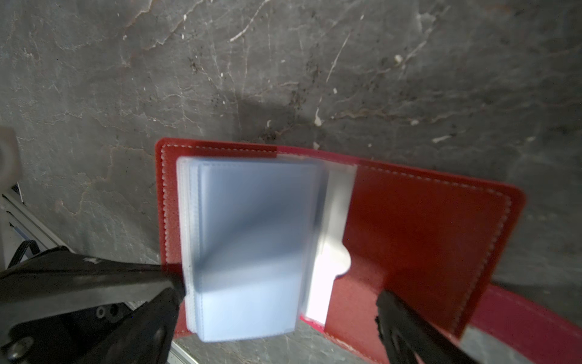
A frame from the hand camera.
**Question:** If you want to line up with the red cover located at (429,225), is it a left or a right move?
**Answer:** Right.

**Question:** How far ahead, along the approach direction, is the red cover located at (429,225) from the gripper fingers? Answer in centimeters.
**Answer:** 0.8 centimeters.

**Question:** Teleop check: in the wrist view, should I jog up or down to line up with the red cover located at (429,225), and how far? Answer in centimeters.
**Answer:** 3.3 centimeters up.

